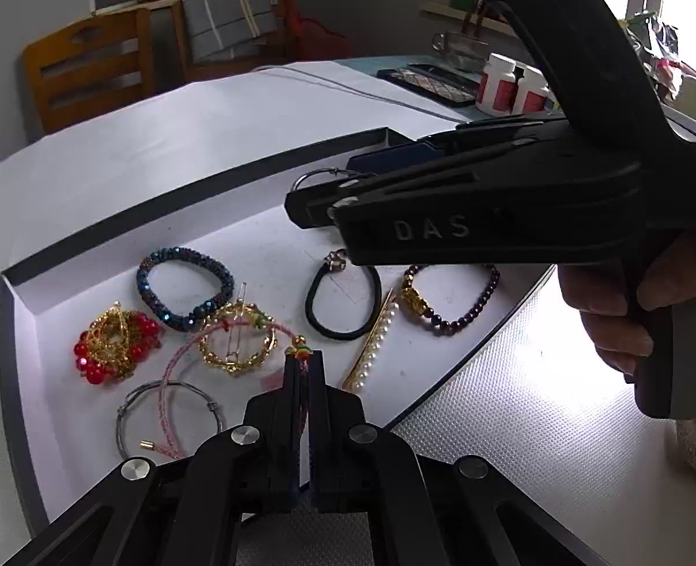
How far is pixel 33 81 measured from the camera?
597mm

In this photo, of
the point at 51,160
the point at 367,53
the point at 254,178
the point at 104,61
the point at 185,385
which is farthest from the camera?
the point at 367,53

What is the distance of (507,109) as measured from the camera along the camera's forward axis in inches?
17.59

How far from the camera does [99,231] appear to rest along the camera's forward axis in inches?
6.37

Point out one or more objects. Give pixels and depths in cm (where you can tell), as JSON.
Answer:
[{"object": "gold ring bracelet", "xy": [237, 342]}, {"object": "dark grey tray", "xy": [12, 347], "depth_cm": 11.0}, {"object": "pink cord bracelet", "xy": [173, 393]}, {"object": "silver bangle", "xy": [127, 417]}]

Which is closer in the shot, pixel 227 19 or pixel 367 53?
pixel 227 19

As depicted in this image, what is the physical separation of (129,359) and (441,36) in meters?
0.834

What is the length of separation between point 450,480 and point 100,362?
0.154m

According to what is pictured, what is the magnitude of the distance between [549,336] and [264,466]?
0.190 metres

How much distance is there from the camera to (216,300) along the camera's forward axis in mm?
173

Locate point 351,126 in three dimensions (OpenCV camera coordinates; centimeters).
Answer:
(0.7, -16.9, 35.8)

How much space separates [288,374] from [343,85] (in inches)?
18.06

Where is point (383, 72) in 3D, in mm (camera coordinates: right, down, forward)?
(67, -345, 511)

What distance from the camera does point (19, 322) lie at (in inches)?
5.07

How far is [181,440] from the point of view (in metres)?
0.129

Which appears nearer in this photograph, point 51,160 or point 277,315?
point 277,315

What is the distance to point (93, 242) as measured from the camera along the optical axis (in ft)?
0.529

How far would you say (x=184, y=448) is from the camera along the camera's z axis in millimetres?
127
